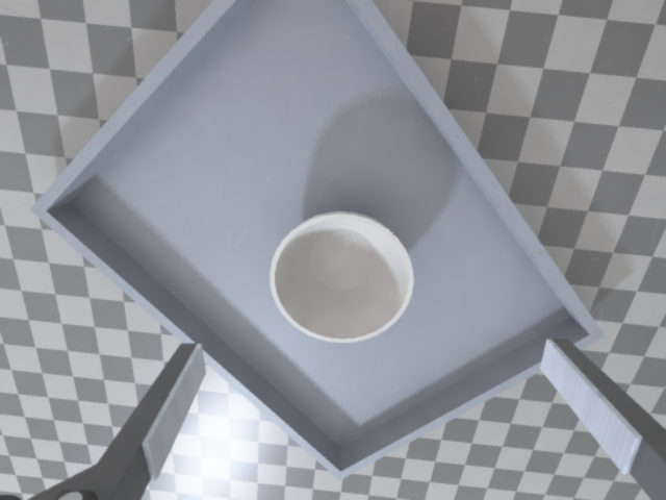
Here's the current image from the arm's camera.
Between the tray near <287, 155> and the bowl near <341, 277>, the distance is 9.2 cm.
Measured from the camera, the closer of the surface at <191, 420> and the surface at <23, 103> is the surface at <23, 103>.
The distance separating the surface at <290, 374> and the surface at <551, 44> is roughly 28.7 cm.
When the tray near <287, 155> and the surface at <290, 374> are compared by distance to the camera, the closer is the tray near <287, 155>.
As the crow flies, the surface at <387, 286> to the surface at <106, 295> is 21.6 cm.
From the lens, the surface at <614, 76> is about 22.2 cm away.
